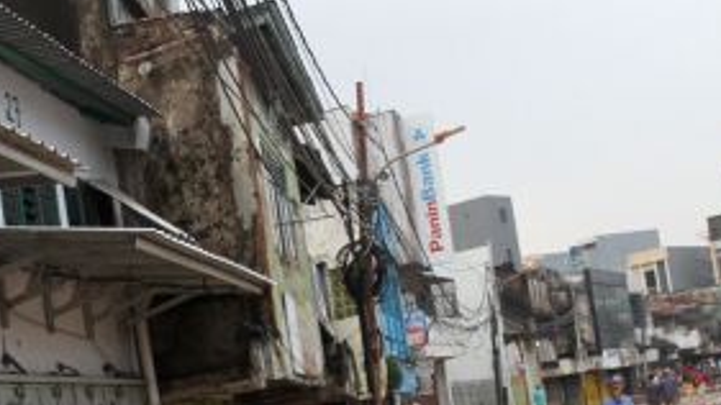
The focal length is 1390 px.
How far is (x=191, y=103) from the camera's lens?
64.1 feet

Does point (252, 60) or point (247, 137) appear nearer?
point (252, 60)

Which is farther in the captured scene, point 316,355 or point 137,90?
point 316,355

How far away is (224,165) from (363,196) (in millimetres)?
5627

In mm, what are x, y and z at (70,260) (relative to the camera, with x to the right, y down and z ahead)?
(-2863, 568, 13557)

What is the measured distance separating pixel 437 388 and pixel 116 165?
40166 millimetres

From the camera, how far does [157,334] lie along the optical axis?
60.4ft

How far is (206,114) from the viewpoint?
766 inches

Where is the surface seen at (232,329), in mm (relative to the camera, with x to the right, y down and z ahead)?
(-1675, 1659, 18056)

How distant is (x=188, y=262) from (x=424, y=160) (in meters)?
40.0

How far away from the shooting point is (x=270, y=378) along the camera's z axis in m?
18.8

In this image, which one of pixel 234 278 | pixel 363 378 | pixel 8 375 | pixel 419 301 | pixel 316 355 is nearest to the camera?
pixel 8 375

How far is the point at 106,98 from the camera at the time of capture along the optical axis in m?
17.0

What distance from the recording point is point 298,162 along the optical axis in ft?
95.5

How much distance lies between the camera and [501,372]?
66166mm

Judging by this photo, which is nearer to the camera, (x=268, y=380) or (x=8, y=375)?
(x=8, y=375)

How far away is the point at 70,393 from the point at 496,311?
52.2m

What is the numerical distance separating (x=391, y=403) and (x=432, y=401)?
54.4 ft

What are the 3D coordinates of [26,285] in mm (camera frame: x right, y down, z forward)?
(-3274, 816, 13432)

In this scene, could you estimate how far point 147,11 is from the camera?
22.5m

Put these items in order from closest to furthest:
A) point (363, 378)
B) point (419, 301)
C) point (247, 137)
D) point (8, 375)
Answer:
point (8, 375) < point (247, 137) < point (363, 378) < point (419, 301)

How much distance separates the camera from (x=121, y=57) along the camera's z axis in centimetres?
2026

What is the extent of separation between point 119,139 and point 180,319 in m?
2.53
